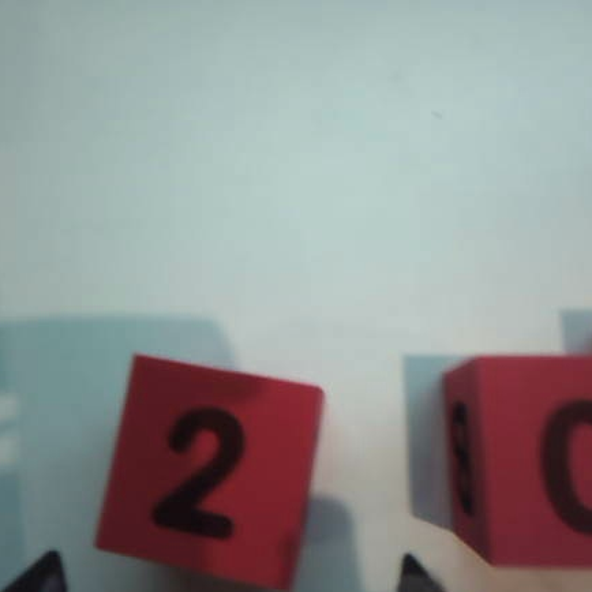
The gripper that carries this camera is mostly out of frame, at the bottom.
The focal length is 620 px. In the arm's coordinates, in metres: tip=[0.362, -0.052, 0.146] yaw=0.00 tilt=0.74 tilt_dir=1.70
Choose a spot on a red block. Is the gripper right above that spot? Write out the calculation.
Red block: pixel (206, 494)
Going straight down, the gripper lands at: (279, 538)
Offset right in the picture: about -0.019 m
Offset up in the picture: about 0.010 m
Picture right, in the arm's axes = (cos(yaw), sin(yaw)) = (cos(0.00), sin(0.00)) = (1.000, 0.000)
Picture up, in the arm's axes = (-sin(yaw), cos(yaw)) = (0.000, 1.000)
Move = offset right * picture right + offset up * picture up = -0.019 * (1.000, 0.000) + 0.010 * (0.000, 1.000) = (-0.019, 0.010) m
Target = tip + move = (0.362, -0.052) + (-0.019, 0.010) = (0.343, -0.042) m
Length of the move = sqrt((-0.019)^2 + 0.010^2) = 0.021 m
Lined up (within 0.02 m)? 0.021 >= 0.02, so no
